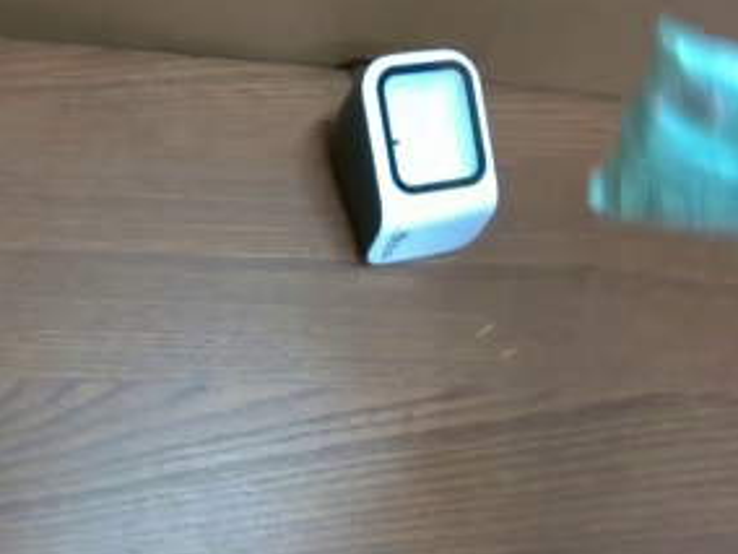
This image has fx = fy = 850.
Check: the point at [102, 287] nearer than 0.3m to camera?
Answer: no
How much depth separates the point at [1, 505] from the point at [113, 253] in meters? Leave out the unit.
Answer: 0.089
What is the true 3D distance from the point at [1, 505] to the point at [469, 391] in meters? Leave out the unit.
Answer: 0.323
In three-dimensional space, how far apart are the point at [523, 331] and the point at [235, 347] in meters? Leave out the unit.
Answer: 0.218
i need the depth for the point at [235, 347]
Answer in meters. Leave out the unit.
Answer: 0.555
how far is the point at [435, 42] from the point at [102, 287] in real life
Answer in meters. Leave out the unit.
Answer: 0.318
